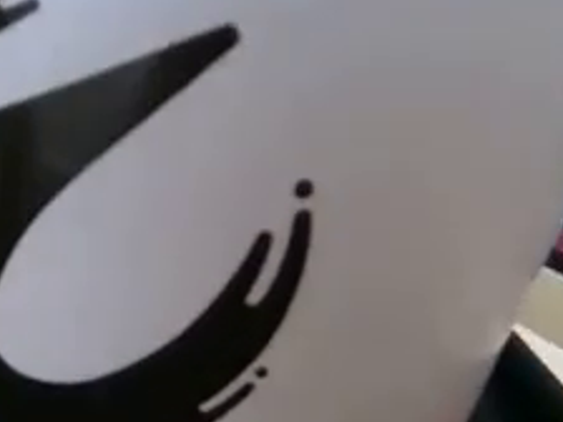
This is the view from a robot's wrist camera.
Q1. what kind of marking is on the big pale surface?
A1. thick curved strokes with small dots

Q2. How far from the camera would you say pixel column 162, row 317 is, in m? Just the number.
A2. 0.061

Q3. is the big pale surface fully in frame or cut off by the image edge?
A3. cut off by the edge

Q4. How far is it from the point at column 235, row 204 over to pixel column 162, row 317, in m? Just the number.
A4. 0.011

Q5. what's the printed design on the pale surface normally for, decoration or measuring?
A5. decoration

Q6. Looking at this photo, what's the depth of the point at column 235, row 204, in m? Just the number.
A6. 0.058

